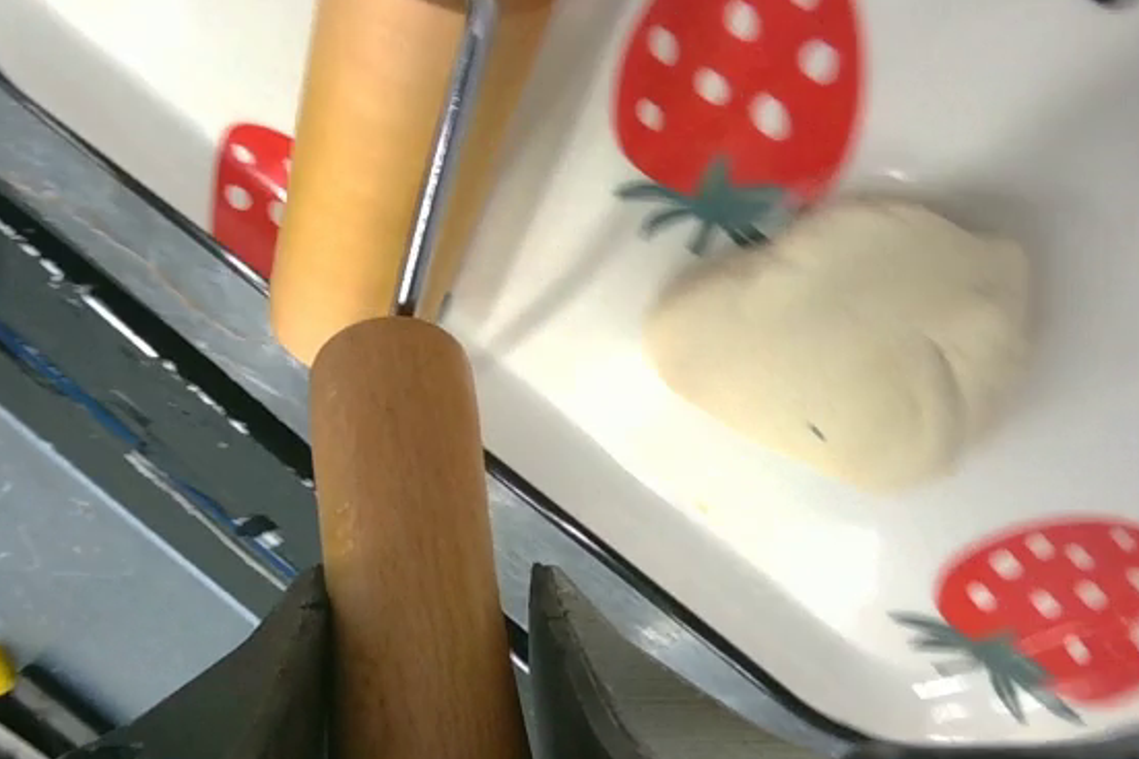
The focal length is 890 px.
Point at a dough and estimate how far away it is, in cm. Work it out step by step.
Pixel: (840, 341)
Edge pixels: (712, 264), (1003, 397)
Apparent size = √((1003 − 712)² + (397 − 264)²) = 320 px
Actual size ≈ 6.0 cm
Distance = focal length × actual size ÷ apparent size = 890 × 6.0 ÷ 320 = 16.7 cm
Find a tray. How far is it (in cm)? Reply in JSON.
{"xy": [1069, 595], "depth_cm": 19.1}
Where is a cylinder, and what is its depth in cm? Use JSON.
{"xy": [391, 23], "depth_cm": 14.2}
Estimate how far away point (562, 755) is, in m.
0.110
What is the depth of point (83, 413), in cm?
36.5
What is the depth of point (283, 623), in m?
0.112
